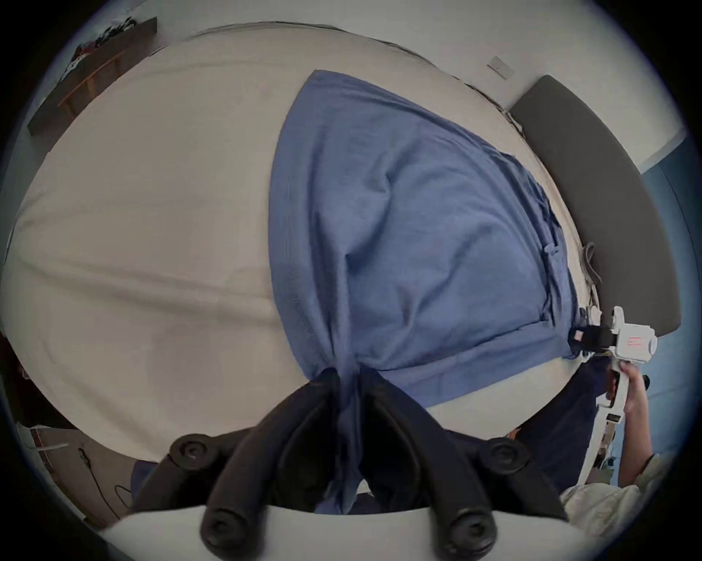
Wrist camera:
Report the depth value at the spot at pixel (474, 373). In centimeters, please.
Looks like 15.8 cm.
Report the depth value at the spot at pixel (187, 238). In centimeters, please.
Looks like 12.1 cm.
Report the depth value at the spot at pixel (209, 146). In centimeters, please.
Looks like 14.6 cm.
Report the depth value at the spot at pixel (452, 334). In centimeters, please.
Looks like 15.9 cm.
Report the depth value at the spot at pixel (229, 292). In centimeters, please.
Looks like 12.4 cm.
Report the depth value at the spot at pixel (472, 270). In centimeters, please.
Looks like 18.8 cm.
